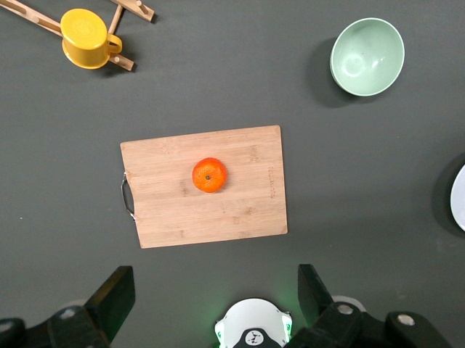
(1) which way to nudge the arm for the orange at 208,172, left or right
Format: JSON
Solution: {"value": "left"}
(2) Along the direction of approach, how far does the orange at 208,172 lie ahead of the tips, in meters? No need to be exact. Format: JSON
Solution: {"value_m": 0.38}
